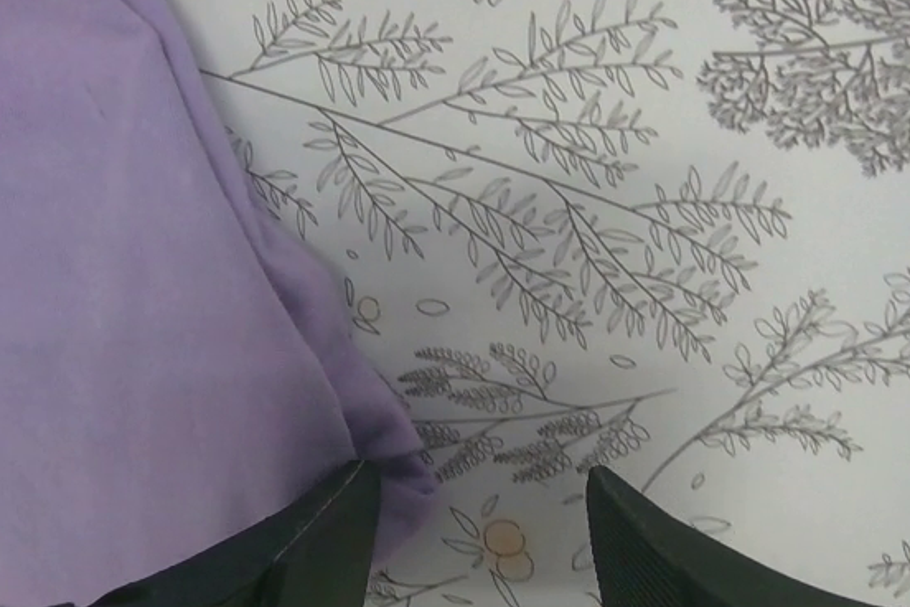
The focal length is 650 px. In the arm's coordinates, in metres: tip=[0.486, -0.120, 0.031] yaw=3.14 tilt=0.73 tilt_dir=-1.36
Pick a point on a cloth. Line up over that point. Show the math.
Cloth: at (168, 381)
Spot straight below the gripper: (488, 462)
Gap right in the picture ≈ -0.078 m
Gap up in the picture ≈ 0.021 m
Picture right, in the arm's axes = (cos(yaw), sin(yaw)) = (cos(3.14), sin(3.14)) = (-1.000, 0.002)
Picture up, in the arm's axes = (-sin(yaw), cos(yaw)) = (-0.002, -1.000)
Move = gap right × picture right + gap up × picture up = -0.078 × (-1.000, 0.002) + 0.021 × (-0.002, -1.000) = (0.078, -0.021) m
Target = tip + move = (0.486, -0.120) + (0.078, -0.021) = (0.564, -0.141) m
Distance to move = √(0.078² + (-0.021)²) = 0.081 m
Lined up before moving (within 0.02 m)? 0.081 ≥ 0.02, so no
